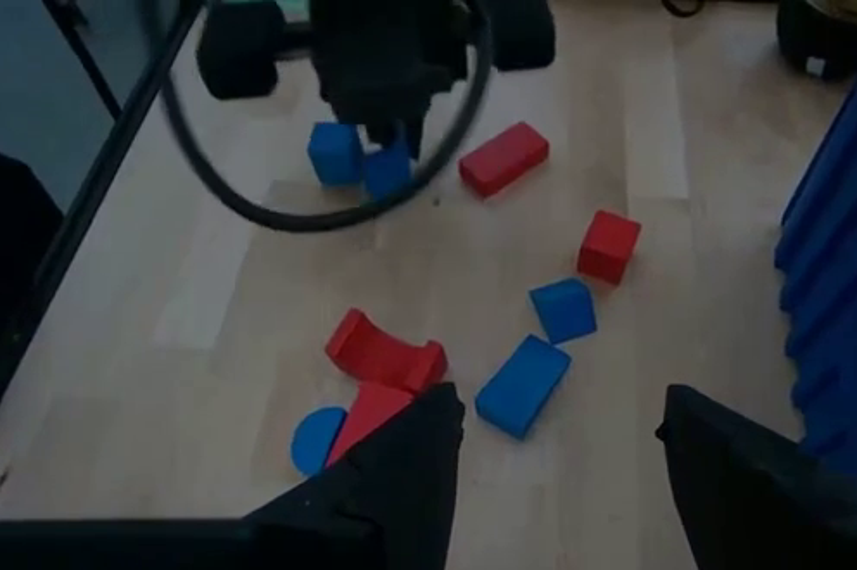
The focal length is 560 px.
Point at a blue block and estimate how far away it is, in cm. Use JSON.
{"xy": [510, 399], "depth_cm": 31.1}
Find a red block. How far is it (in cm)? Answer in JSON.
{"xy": [515, 152], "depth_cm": 39.8}
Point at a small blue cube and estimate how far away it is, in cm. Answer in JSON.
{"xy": [334, 149], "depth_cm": 37.8}
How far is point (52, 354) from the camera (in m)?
0.343
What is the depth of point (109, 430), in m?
0.321
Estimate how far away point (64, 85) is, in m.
1.430
